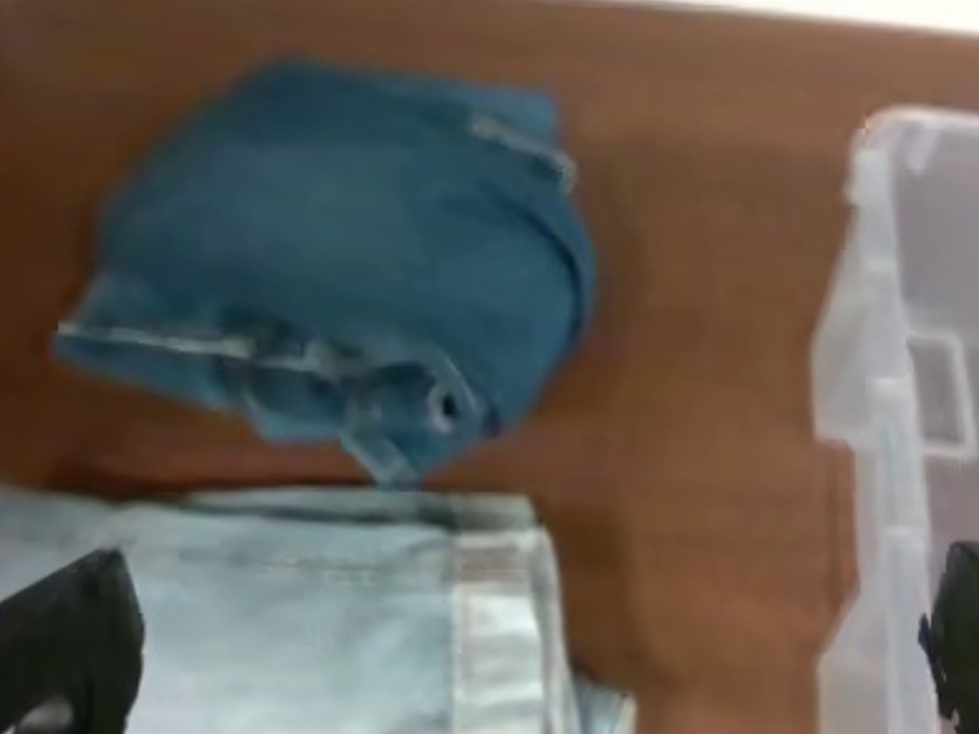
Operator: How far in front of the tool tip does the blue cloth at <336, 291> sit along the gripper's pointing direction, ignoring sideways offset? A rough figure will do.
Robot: 0.25 m
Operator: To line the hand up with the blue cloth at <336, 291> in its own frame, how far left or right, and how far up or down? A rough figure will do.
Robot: left: 0.09 m and down: 0.08 m
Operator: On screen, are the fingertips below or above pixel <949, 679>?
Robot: above
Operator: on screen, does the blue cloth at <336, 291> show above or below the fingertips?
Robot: above
